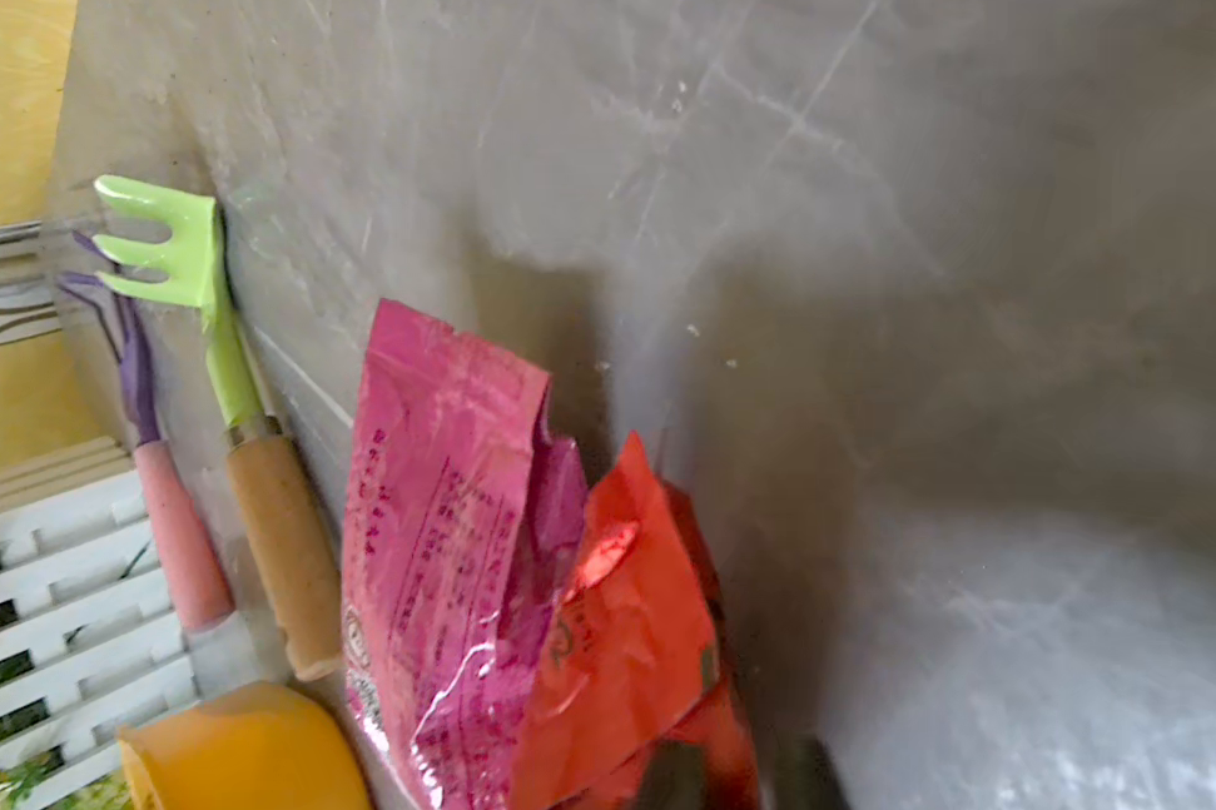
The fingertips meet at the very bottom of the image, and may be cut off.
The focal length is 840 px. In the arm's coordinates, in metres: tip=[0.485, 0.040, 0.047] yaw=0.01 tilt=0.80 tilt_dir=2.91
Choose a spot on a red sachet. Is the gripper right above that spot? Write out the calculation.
Red sachet: pixel (624, 627)
Where the gripper would land: (919, 618)
Error right in the image: about -0.024 m
Error up in the image: about 0.003 m
Image right, in the arm's axes = (cos(yaw), sin(yaw)) = (cos(0.01), sin(0.01)) = (1.000, 0.010)
Image up, in the arm's axes = (-sin(yaw), cos(yaw)) = (-0.010, 1.000)
Move = error right * image right + error up * image up = -0.024 * (1.000, 0.010) + 0.003 * (-0.010, 1.000) = (-0.024, 0.003) m
Goal = tip + move = (0.485, 0.040) + (-0.024, 0.003) = (0.461, 0.043) m
Length of the move = sqrt((-0.024)^2 + 0.003^2) = 0.024 m
Lined up (within 0.02 m)? 0.024 >= 0.02, so no
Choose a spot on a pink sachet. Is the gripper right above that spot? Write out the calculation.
Pink sachet: pixel (445, 535)
Where the gripper would land: (919, 618)
Error right in the image: about -0.083 m
Error up in the image: about -0.010 m (measured in the arm's xy plane; from this camera angle, the point appears above the landing spot)
Image right, in the arm's axes = (cos(yaw), sin(yaw)) = (cos(0.01), sin(0.01)) = (1.000, 0.010)
Image up, in the arm's axes = (-sin(yaw), cos(yaw)) = (-0.010, 1.000)
Move = error right * image right + error up * image up = -0.083 * (1.000, 0.010) + (-0.010) * (-0.010, 1.000) = (-0.083, -0.011) m
Goal = tip + move = (0.485, 0.040) + (-0.083, -0.011) = (0.402, 0.029) m
Length of the move = sqrt((-0.083)^2 + (-0.011)^2) = 0.084 m
Lined up (within 0.02 m)? 0.084 >= 0.02, so no
